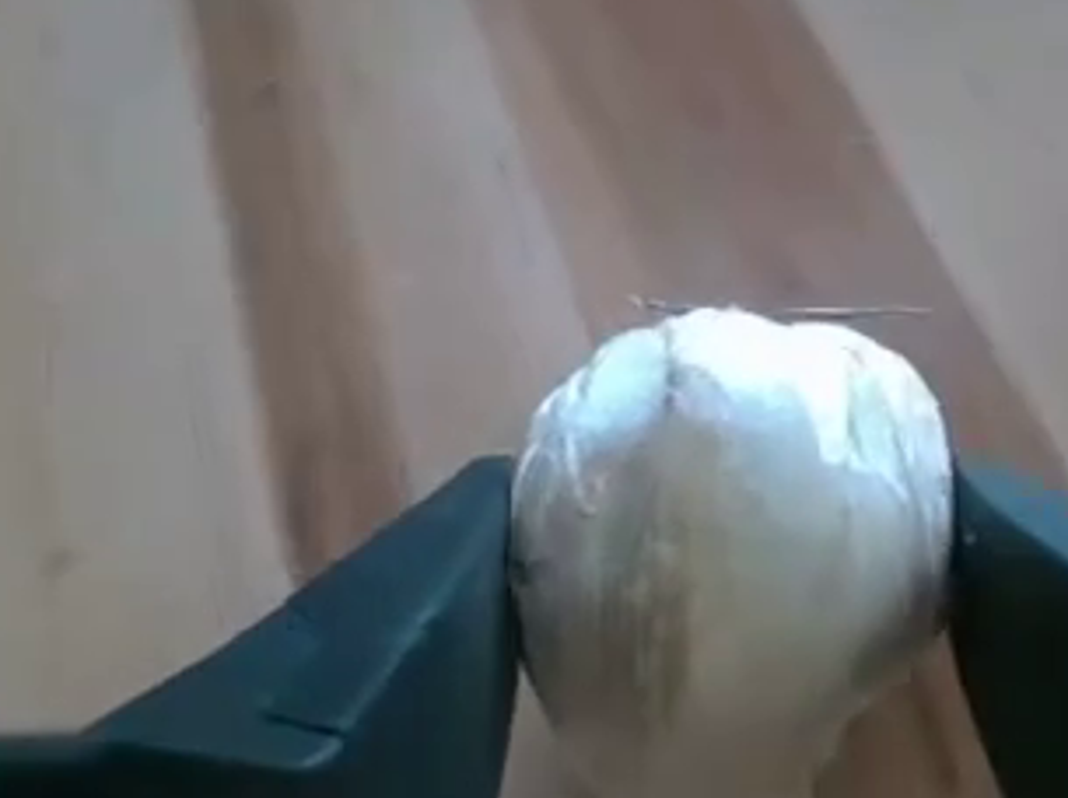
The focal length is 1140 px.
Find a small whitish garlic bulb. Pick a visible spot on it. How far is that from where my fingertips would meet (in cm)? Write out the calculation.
Where the fingertips would meet: pixel (755, 504), depth ≈ 10.9 cm
Small whitish garlic bulb: pixel (737, 460), depth ≈ 8.8 cm
Ahead = object depth − fingertip depth = 8.8 − 10.9 = -2.1 cm
Right of the fingertips ≈ -0.3 cm
Down from the fingertips ≈ -0.7 cm
Straight-line distance = √(ahead² + right² + down²) = √((-2.1)² + (-0.3)² + (-0.7)²) = 2.2 cm
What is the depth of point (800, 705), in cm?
8.8
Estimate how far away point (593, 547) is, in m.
0.089
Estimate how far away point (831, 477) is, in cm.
9.0
